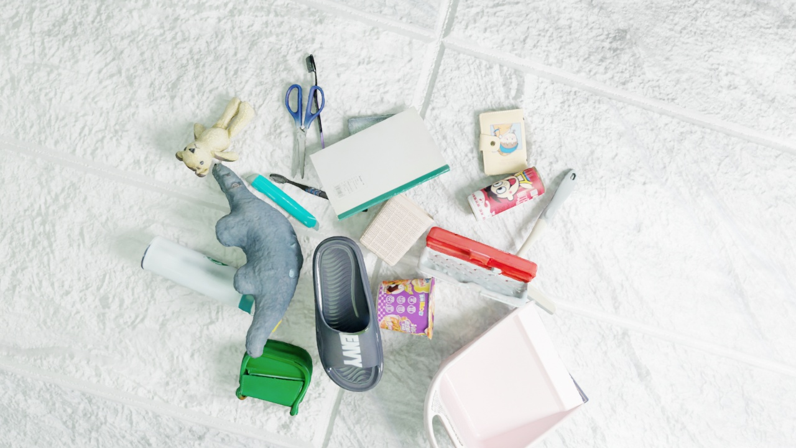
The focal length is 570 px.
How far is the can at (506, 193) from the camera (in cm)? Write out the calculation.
Opposite edges: (471, 209), (541, 178)
Physical span ≈ 13.6 cm
Span in pixels = sqrt((541 - 471)^2 + (209 - 178)^2) = 77 px
Distance = focal length * physical span / span in pixels = 570 * 13.6 / 77 = 100.7 cm
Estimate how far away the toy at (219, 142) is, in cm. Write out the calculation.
Opposite edges: (178, 159), (253, 109)
Physical span ≈ 16.0 cm
Span in pixels = sqrt((253 - 178)^2 + (159 - 109)^2) = 90 px
Distance = focal length * physical span / span in pixels = 570 * 16.0 / 90 = 101.3 cm
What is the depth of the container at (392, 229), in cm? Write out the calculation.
Opposite edges: (416, 204), (375, 254)
Physical span ≈ 11.5 cm
Span in pixels = sqrt((416 - 375)^2 + (254 - 204)^2) = 65 px
Distance = focal length * physical span / span in pixels = 570 * 11.5 / 65 = 100.8 cm
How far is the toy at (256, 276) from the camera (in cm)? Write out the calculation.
Opposite edges: (214, 164), (263, 350)
Physical span ≈ 33.4 cm
Span in pixels = sqrt((263 - 214)^2 + (350 - 164)^2) = 192 px
Distance = focal length * physical span / span in pixels = 570 * 33.4 / 192 = 99.2 cm
